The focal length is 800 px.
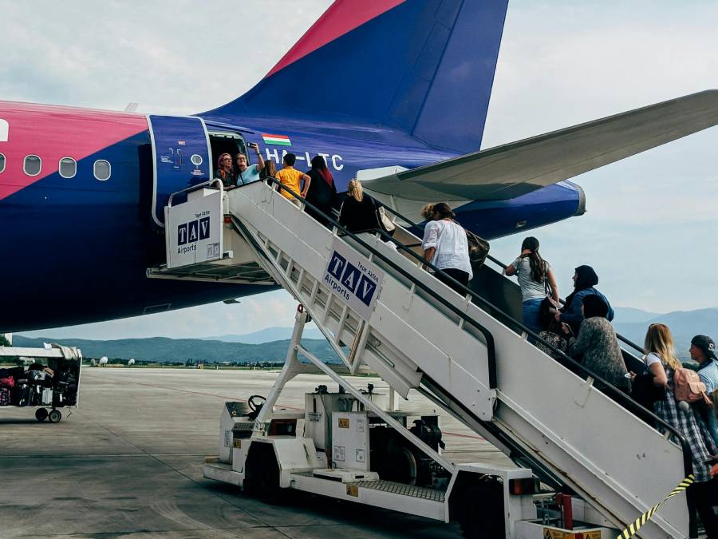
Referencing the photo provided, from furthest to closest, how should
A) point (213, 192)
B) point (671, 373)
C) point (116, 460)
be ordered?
point (116, 460) > point (213, 192) > point (671, 373)

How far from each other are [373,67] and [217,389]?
98.8ft

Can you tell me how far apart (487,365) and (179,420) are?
56.0 feet

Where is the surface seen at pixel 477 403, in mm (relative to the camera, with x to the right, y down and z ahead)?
(1065, 1204, 7184)

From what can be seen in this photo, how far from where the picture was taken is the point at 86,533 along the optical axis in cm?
783

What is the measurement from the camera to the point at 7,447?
1515 cm

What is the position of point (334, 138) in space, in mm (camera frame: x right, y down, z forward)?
(-449, -2415, 14705)

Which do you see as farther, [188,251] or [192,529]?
[188,251]

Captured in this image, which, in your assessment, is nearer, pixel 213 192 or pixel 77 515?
pixel 77 515

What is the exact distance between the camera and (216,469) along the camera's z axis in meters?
10.6

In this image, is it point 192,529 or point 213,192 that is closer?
point 192,529

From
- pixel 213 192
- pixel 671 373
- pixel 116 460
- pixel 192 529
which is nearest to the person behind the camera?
pixel 671 373

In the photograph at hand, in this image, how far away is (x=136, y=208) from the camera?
1213 centimetres

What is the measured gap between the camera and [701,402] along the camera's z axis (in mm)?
6831

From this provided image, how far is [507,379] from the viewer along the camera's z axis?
7033 millimetres

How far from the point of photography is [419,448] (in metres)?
8.20

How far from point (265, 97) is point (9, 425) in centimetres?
1123

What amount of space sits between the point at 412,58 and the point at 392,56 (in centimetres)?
44

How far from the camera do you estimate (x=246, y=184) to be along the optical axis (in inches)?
415

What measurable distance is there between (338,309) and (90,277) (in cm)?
494

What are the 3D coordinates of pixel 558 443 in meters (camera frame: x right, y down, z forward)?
(1.64, 1.42, 6.56)

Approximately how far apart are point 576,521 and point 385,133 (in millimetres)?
10470

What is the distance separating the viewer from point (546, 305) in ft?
27.3
